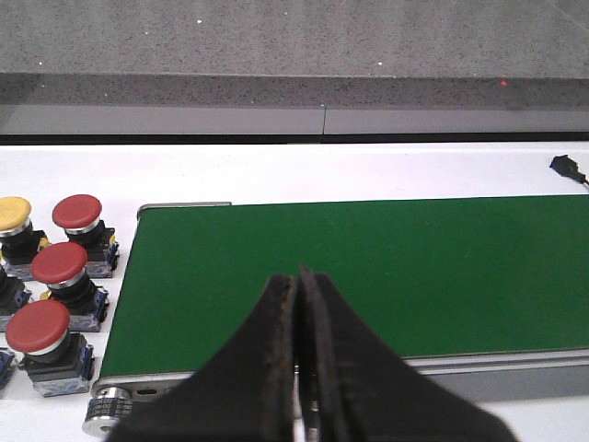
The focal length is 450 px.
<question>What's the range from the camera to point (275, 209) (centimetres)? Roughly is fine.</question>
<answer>39 centimetres</answer>
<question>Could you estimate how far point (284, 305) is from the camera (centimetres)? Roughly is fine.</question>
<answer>9 centimetres</answer>
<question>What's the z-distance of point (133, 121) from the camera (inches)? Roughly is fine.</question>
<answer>22 inches</answer>
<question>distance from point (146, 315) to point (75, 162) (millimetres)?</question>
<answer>303 millimetres</answer>
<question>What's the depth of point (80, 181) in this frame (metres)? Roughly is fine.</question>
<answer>0.51 metres</answer>
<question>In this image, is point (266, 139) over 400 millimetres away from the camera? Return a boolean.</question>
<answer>True</answer>
